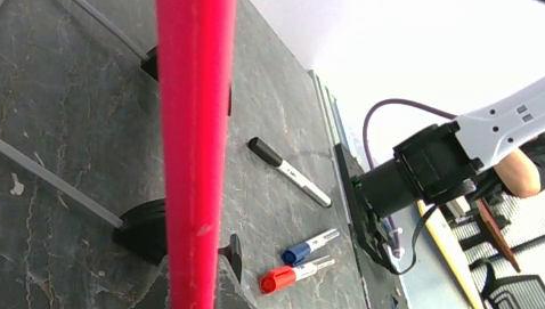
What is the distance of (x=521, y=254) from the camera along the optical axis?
12.286 ft

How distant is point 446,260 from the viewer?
0.99 m

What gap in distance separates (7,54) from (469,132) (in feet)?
1.61

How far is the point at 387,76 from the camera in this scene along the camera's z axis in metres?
0.92

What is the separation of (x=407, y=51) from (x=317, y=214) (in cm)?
47.8

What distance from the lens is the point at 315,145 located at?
649 mm

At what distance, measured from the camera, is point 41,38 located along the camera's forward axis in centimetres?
26.3

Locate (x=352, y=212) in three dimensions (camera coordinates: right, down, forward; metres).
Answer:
(0.095, 0.071, 0.611)

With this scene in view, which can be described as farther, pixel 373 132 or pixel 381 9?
pixel 373 132

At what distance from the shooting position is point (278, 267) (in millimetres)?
367

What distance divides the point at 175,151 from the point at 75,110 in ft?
0.74

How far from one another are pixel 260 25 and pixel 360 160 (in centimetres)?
27.8

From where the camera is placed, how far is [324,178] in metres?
0.60

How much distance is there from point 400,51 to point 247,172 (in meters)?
0.56

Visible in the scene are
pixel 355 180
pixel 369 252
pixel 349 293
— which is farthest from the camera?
pixel 355 180

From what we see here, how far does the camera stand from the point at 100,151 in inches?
10.03

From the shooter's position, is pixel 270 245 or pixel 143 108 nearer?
pixel 143 108

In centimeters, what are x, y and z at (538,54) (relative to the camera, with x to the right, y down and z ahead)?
(43.7, -16.3, 91.0)

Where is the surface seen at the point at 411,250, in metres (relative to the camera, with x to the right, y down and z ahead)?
(0.205, 0.146, 0.768)

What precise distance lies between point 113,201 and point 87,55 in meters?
0.10

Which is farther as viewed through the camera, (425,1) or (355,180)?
(425,1)

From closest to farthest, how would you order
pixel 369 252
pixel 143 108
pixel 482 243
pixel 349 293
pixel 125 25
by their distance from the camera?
1. pixel 143 108
2. pixel 125 25
3. pixel 349 293
4. pixel 369 252
5. pixel 482 243

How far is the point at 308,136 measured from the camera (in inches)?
25.27
